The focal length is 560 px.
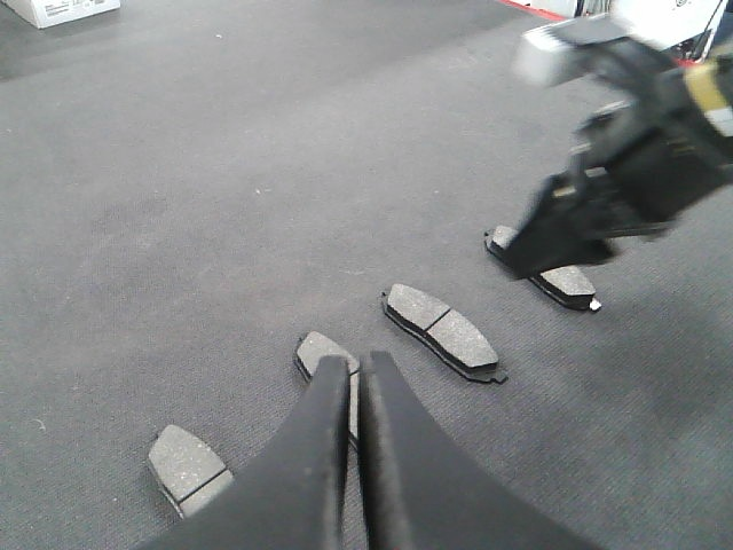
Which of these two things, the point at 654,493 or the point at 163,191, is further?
the point at 163,191

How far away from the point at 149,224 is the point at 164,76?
32.2 cm

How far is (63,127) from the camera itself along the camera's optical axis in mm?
661

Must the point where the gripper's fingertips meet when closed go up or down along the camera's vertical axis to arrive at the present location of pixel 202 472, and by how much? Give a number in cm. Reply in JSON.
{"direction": "down", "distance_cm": 10.0}

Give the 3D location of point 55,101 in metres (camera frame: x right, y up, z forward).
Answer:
(-0.376, 0.194, 0.711)

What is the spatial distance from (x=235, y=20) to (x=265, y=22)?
1.99 inches

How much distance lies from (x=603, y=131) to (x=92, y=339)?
37.9cm

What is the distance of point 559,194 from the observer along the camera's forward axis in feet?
1.06

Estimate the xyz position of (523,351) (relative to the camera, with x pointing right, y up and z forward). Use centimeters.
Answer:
(12.6, -7.1, 41.7)

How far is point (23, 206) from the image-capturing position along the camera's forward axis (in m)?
0.55

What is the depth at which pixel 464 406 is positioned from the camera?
15.12 inches

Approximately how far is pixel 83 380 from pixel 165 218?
0.600ft

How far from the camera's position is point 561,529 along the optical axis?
0.201ft

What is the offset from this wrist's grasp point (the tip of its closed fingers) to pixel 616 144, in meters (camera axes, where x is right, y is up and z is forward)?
(0.137, 0.088, 0.175)

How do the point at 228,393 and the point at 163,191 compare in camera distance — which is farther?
the point at 163,191

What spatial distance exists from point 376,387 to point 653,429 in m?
0.35

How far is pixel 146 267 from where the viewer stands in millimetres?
485

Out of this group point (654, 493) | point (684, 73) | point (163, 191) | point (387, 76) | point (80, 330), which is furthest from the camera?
point (387, 76)

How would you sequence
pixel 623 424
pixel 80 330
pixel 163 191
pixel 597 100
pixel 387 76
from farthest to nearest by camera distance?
pixel 387 76 > pixel 597 100 > pixel 163 191 > pixel 80 330 > pixel 623 424

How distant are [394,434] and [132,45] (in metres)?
0.89

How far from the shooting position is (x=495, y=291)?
18.18 inches

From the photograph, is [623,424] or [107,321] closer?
[623,424]

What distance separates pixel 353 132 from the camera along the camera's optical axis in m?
0.65

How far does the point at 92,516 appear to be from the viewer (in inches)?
13.07

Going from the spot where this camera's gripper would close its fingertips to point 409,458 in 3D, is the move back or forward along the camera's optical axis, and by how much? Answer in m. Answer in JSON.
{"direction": "back", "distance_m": 0.043}

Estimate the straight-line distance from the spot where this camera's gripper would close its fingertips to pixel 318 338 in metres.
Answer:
0.29

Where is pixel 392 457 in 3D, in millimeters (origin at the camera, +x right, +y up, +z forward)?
(5, -28, 78)
